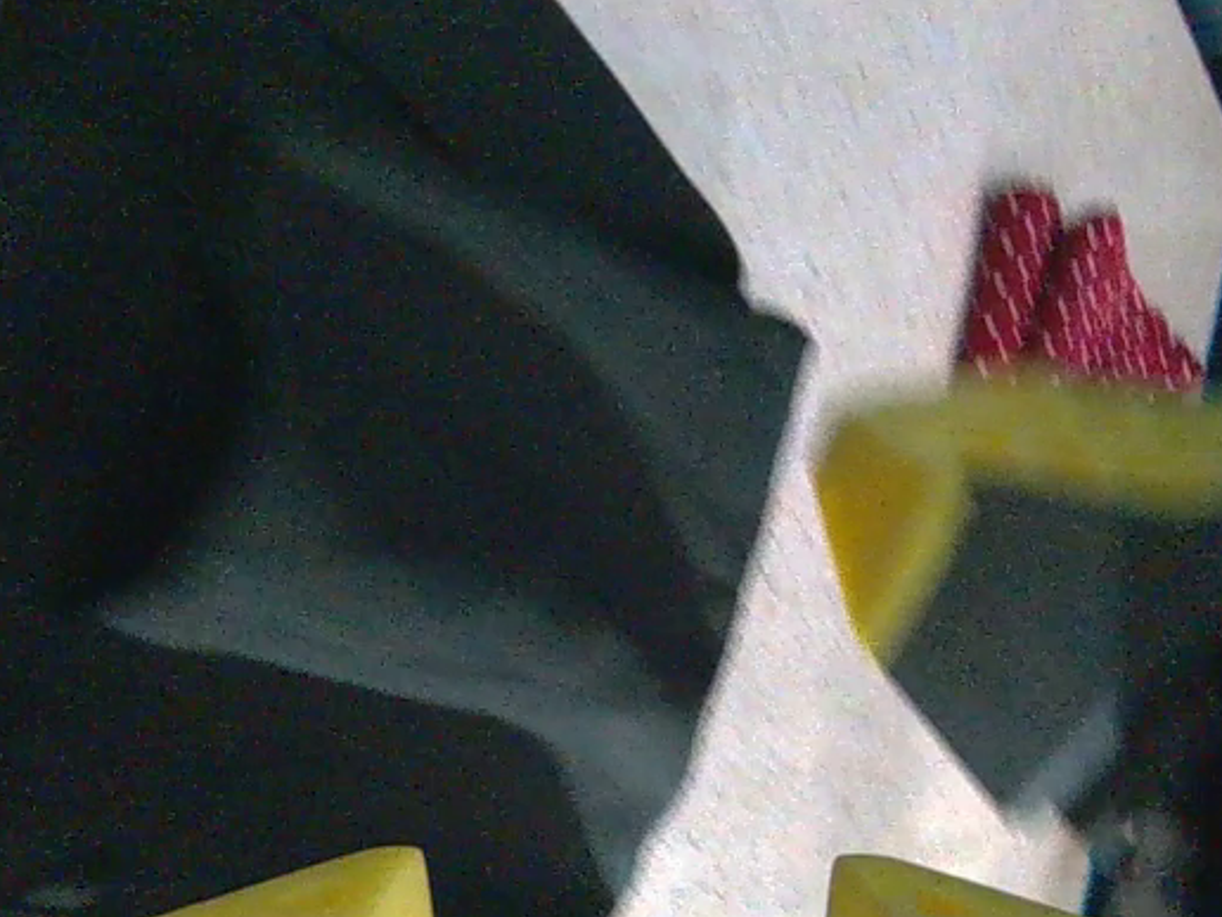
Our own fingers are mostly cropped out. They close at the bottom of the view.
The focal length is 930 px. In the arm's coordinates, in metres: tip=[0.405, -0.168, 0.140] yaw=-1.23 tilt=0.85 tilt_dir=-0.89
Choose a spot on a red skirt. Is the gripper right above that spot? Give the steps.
Red skirt: at (1064, 280)
Where the gripper would land: (150, 641)
Gap right in the image ≈ 0.368 m
Gap up in the image ≈ 0.088 m
Image right, in the arm's axes = (cos(yaw), sin(yaw)) = (cos(-1.23), sin(-1.23)) = (0.334, -0.942)
Image up, in the arm's axes = (-sin(yaw), cos(yaw)) = (0.942, 0.334)
Move = gap right * image right + gap up * image up = 0.368 * (0.334, -0.942) + 0.088 * (0.942, 0.334) = (0.206, -0.317) m
Target = tip + move = (0.405, -0.168) + (0.206, -0.317) = (0.611, -0.485) m
Length of the move = sqrt(0.206^2 + (-0.317)^2) = 0.378 m
Lined up (within 0.02 m)? 0.378 >= 0.02, so no
